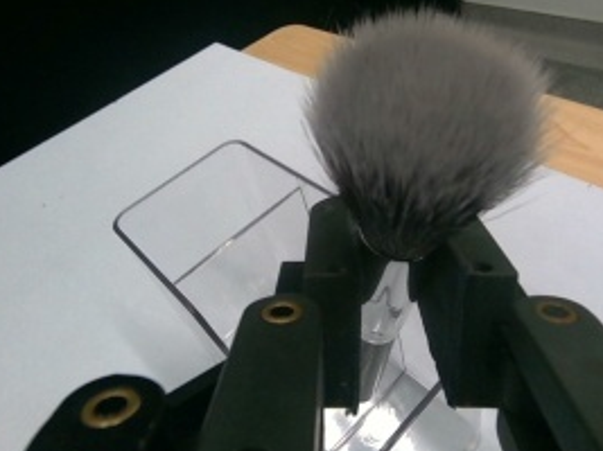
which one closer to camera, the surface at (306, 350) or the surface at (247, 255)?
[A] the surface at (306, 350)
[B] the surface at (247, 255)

A

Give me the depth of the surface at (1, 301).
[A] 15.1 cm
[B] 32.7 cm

B

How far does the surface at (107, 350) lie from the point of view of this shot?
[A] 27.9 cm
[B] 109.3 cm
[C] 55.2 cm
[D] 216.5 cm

A

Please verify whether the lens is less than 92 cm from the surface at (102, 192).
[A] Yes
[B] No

A

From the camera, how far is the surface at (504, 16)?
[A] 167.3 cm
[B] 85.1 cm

A

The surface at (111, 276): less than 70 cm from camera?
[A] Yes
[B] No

A

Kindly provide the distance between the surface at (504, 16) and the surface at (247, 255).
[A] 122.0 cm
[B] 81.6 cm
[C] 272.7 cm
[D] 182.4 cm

D

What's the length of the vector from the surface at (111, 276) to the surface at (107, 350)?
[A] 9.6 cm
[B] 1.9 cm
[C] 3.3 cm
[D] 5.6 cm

D

